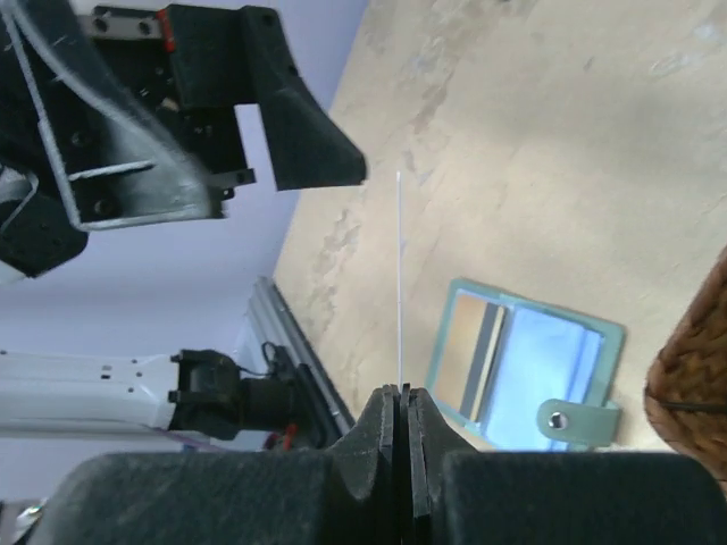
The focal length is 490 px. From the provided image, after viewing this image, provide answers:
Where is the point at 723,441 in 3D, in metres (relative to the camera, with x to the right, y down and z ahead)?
(0.145, 0.068, 0.184)

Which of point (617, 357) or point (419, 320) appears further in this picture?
point (419, 320)

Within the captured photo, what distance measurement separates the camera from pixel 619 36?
313 millimetres

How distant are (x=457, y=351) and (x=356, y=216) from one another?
0.268 metres

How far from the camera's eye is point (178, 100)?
0.267 metres

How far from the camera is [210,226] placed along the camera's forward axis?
0.809 metres

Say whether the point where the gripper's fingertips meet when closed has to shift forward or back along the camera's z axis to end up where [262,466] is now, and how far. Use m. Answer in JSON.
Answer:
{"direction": "back", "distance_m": 0.111}

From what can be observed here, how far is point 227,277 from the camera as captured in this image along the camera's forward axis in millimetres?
857

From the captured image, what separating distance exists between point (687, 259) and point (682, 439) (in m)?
0.120

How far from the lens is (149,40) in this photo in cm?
25.6

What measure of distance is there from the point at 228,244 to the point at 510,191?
56.5 cm

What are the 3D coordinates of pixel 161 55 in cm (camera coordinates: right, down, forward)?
(-10.3, -11.2, 26.3)

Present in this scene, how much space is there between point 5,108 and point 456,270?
313 millimetres

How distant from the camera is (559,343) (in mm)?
299

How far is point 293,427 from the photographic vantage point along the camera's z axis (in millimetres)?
602

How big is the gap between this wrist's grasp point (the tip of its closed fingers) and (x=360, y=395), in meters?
0.373

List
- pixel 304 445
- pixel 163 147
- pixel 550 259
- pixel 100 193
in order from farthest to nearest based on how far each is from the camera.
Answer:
pixel 304 445 > pixel 550 259 > pixel 100 193 > pixel 163 147

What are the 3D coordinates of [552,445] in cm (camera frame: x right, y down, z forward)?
(11.3, 10.4, 28.4)

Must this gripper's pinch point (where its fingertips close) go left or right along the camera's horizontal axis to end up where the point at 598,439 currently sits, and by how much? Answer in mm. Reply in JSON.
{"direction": "right", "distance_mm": 117}

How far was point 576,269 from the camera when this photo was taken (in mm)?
306

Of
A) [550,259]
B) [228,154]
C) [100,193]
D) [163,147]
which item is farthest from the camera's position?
[550,259]

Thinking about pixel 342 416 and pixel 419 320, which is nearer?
pixel 419 320

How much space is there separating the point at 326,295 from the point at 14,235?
350 mm

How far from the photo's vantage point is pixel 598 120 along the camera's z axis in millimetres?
314

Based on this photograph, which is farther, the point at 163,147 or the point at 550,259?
the point at 550,259

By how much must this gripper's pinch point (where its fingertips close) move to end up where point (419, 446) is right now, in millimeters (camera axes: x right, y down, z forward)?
(-1, -6, -57)

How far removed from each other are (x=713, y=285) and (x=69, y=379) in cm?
53.3
